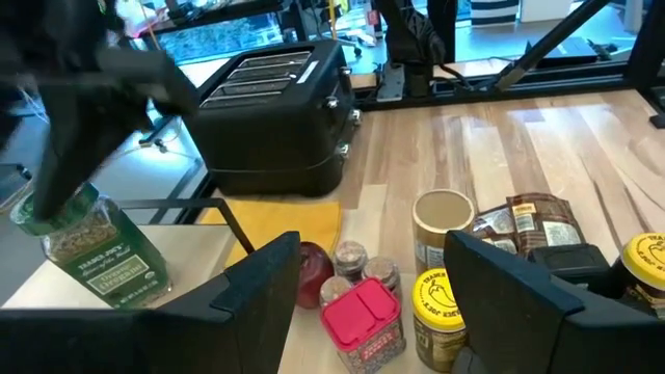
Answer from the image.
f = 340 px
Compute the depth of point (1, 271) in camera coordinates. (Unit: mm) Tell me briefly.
Around 1809 mm.
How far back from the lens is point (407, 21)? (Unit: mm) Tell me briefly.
Roughly 553 mm from the viewpoint.
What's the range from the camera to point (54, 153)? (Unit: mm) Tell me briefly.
It's about 177 mm away.
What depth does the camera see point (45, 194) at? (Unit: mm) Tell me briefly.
About 177 mm.
